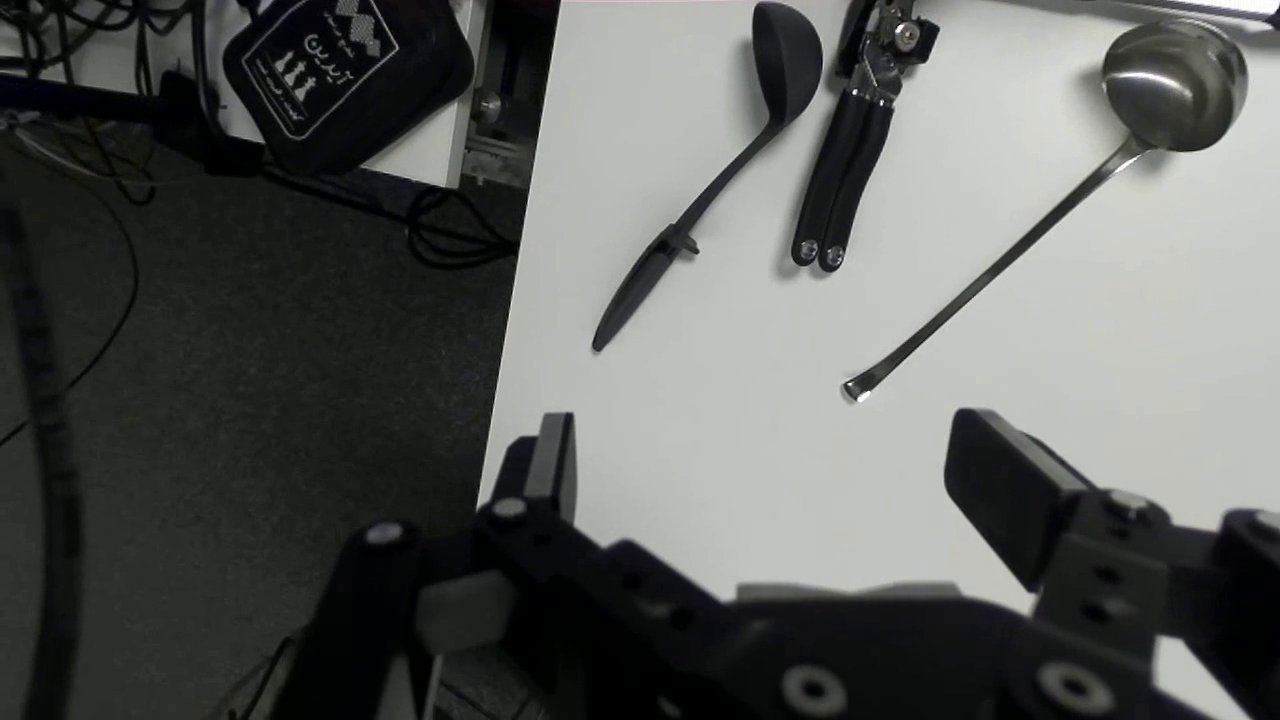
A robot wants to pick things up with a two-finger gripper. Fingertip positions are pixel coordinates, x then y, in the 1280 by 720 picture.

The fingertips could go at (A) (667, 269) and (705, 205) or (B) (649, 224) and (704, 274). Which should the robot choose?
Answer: B

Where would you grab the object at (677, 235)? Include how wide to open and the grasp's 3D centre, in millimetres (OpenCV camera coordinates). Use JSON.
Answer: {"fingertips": [[661, 220], [705, 262]], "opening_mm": 52, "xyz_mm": [46, -101, 587]}

